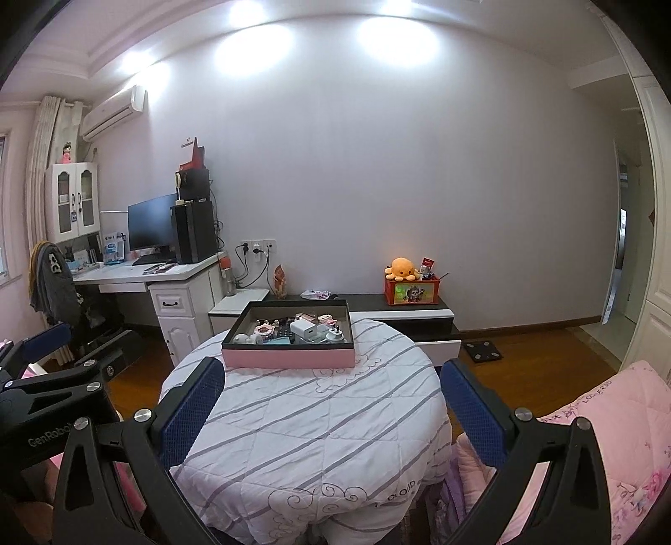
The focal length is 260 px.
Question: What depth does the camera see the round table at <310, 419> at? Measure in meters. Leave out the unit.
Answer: 0.38

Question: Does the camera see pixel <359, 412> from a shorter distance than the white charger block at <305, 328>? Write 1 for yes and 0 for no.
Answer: 1

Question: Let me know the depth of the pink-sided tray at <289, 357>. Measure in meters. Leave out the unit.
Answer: 0.51

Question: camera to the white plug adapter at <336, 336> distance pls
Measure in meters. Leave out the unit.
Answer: 0.55

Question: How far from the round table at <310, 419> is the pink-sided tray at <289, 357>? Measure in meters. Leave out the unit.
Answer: 0.16

